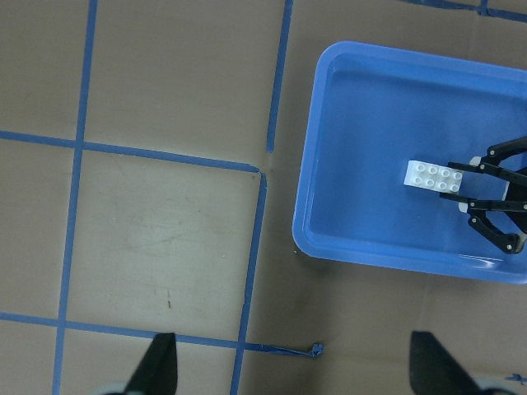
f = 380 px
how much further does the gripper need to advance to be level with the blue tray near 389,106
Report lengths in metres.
I'd say 0.351 metres.
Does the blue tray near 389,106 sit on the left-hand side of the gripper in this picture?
Nope.
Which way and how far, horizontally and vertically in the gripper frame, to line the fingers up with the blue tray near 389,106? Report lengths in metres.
Shift 0.148 metres right and 0.141 metres up.
